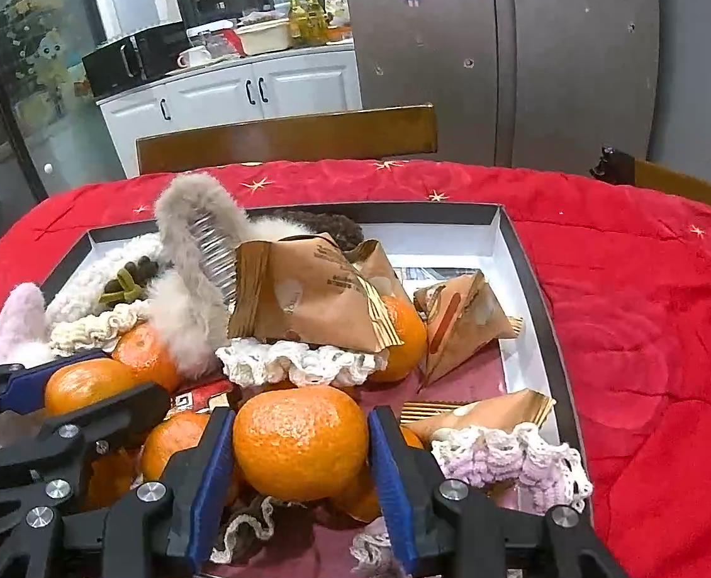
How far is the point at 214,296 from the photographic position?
0.166m

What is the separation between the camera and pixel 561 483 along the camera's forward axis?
0.096m

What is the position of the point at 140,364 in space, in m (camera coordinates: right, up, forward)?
(-0.101, -0.035, 0.160)

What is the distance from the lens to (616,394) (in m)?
0.165

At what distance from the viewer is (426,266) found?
0.238m

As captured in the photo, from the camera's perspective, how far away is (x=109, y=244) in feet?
0.874

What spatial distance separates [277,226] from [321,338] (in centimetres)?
8.2

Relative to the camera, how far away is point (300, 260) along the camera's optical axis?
0.128m

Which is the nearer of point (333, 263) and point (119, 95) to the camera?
point (333, 263)

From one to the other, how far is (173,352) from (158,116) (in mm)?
1804

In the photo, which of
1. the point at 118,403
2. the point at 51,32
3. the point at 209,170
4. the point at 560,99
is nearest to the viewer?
the point at 118,403

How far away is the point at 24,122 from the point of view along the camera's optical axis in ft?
3.825

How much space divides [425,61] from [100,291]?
3.321 ft

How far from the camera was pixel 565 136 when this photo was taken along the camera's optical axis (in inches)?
37.25

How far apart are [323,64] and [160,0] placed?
1088 millimetres

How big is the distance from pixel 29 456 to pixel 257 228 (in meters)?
0.140

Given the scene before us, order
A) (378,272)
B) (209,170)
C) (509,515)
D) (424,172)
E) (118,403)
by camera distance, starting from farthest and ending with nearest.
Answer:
1. (209,170)
2. (424,172)
3. (378,272)
4. (118,403)
5. (509,515)

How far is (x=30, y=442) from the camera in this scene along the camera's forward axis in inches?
3.07

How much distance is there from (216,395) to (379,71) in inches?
41.08

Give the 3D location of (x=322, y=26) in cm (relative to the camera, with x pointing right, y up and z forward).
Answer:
(-9.2, 106.1, 130.1)

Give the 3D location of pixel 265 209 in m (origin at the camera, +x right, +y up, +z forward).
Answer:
(-0.058, 0.052, 0.246)

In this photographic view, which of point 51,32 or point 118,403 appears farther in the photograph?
point 51,32

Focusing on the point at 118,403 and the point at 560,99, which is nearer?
the point at 118,403
